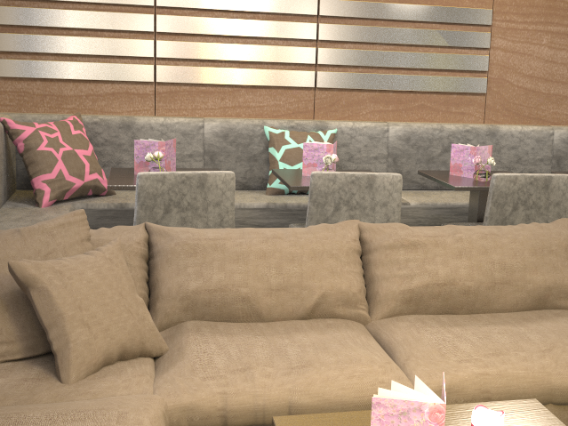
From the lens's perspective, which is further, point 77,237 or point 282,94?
point 282,94

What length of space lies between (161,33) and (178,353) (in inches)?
101

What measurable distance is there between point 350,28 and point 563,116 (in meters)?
1.49

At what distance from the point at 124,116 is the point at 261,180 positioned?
0.81 metres

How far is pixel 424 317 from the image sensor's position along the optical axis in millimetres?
2513

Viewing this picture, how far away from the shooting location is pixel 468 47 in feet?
15.3

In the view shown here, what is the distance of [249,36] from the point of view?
442 cm

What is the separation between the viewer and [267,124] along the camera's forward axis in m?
4.37

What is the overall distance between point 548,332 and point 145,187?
5.02 feet

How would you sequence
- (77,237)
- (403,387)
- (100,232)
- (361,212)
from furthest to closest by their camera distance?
1. (361,212)
2. (100,232)
3. (77,237)
4. (403,387)

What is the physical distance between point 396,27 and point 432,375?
2909 millimetres

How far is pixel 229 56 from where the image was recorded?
4.40 m

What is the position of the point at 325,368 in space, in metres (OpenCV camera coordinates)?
(0.11, 0.41, 2.10)

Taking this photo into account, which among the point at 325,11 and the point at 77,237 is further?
the point at 325,11

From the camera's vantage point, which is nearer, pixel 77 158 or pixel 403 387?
pixel 403 387

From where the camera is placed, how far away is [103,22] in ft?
14.0

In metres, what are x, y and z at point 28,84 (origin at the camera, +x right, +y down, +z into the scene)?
(-1.35, -0.69, 4.27)

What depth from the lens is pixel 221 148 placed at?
4340mm

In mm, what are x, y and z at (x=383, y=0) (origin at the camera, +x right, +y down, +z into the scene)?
(577, -1231, 4506)

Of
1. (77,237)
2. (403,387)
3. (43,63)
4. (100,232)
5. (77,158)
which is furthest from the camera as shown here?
(43,63)

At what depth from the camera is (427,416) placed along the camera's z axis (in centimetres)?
151

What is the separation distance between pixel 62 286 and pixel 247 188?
241cm

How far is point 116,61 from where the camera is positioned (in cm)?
433
